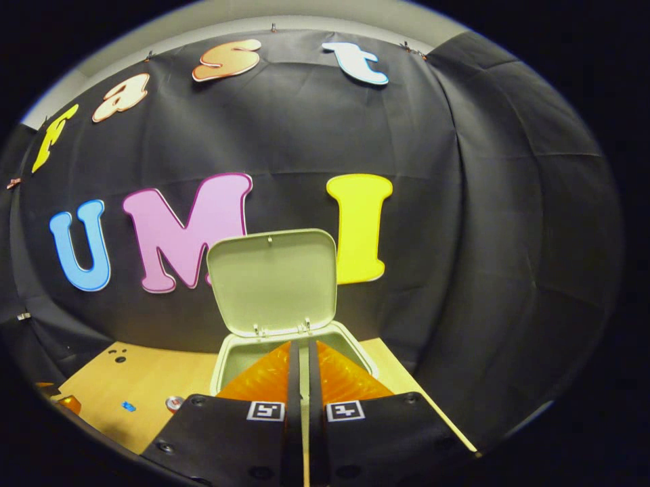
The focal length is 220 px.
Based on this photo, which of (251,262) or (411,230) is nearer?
(251,262)

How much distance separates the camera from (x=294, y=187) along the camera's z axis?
0.48 meters

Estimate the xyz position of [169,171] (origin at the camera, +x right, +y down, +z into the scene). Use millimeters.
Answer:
(-367, -204, 397)

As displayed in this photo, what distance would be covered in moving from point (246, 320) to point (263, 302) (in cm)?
5.0

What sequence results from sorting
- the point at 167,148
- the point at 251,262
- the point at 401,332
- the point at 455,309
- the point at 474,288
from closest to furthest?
1. the point at 251,262
2. the point at 167,148
3. the point at 474,288
4. the point at 455,309
5. the point at 401,332

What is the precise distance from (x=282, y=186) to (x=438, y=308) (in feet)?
2.12

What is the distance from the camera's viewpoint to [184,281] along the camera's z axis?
473mm

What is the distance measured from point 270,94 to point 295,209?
35.4cm

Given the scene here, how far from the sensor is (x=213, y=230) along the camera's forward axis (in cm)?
45.9

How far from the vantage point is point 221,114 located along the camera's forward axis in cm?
40.0

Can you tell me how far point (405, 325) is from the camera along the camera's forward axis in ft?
2.15

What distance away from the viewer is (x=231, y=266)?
292 mm

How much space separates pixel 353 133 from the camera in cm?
47.1

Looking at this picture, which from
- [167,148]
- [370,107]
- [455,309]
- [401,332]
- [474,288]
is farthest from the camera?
[401,332]

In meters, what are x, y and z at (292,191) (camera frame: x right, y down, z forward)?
(-0.071, -0.134, 0.477)

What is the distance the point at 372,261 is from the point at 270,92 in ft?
1.87

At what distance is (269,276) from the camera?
31.2 cm

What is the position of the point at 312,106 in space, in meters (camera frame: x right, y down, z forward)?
(-0.019, -0.387, 0.438)

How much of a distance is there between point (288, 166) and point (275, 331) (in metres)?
0.39

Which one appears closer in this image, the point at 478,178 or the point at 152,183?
the point at 152,183

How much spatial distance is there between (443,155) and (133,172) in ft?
2.81

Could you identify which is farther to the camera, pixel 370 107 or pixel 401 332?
pixel 401 332

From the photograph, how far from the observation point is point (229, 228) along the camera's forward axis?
1.534 ft
